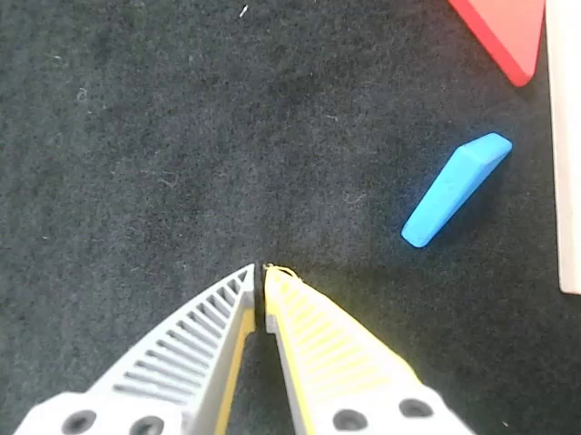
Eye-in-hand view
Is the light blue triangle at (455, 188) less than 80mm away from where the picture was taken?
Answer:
No
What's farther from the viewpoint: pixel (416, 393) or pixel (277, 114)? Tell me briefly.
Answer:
Pixel (277, 114), it's more distant.
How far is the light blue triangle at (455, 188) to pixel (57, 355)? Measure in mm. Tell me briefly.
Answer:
About 137mm.
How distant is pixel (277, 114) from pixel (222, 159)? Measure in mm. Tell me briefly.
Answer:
I get 25mm.
